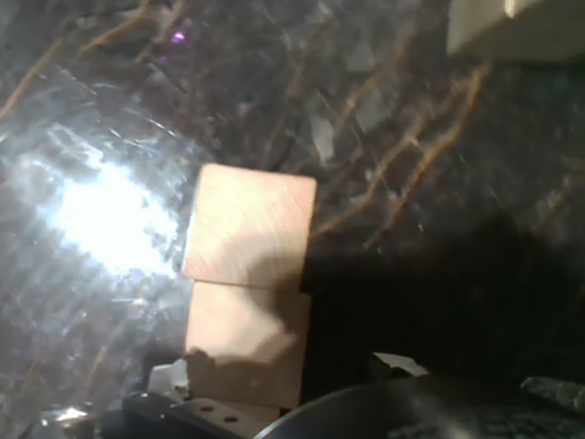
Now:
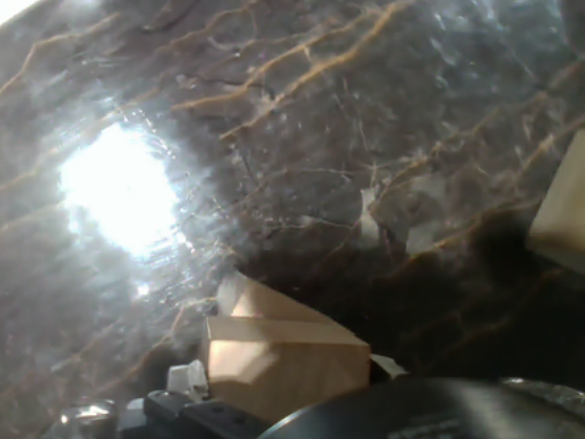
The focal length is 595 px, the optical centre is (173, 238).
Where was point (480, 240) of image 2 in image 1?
[407, 65]
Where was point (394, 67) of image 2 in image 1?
out of view
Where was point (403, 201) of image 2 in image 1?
[325, 57]
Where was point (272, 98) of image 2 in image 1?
[170, 9]
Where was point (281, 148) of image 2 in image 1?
[195, 50]
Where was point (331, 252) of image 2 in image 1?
[277, 127]
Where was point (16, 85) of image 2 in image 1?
out of view
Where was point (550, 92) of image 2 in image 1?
out of view
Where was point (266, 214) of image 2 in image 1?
[204, 115]
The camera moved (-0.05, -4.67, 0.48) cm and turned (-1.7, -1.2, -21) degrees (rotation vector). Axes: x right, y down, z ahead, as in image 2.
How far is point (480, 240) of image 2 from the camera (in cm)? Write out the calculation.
In image 1: (407, 65)
Lens distortion: small
Corrected for the turn = (407, 65) rotated by (1.7, 1.2, 21) degrees = (474, 144)
Shift in y = 144 − 240 = -96 px
Pixels from centre = 144 − 238 = -94 px
Depth = (focal length × move down − pixels from centre × move ahead) ÷ shift = (595 × (-4.67) − (-94) × 0.48) ÷ (-96) = (-2778.65 − (-45.12)) ÷ (-96) = -2733.53 ÷ (-96) = 28.5 cm
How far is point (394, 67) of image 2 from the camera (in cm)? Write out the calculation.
In image 1: out of view, so can't triangulate
Depth ≈ 28.9 cm
